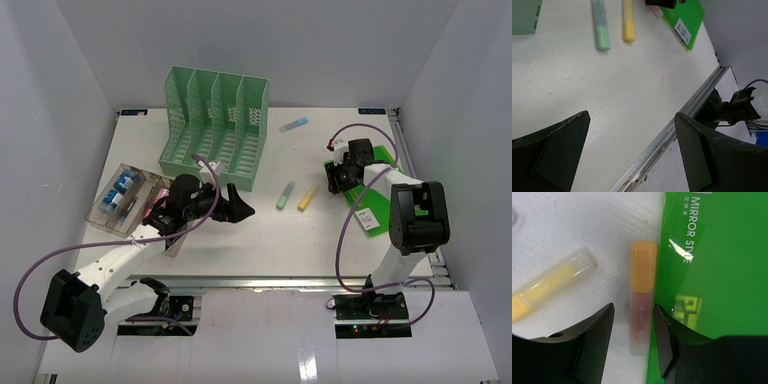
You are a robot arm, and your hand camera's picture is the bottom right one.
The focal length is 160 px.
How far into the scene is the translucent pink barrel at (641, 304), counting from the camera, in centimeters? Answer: ~15 centimeters
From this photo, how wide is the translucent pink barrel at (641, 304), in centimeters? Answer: ~2 centimeters
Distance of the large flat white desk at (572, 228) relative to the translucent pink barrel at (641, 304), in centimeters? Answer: ~10 centimeters
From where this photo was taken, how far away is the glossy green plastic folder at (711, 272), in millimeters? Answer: ~144 millimeters
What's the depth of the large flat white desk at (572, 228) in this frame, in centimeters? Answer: ~14 centimeters
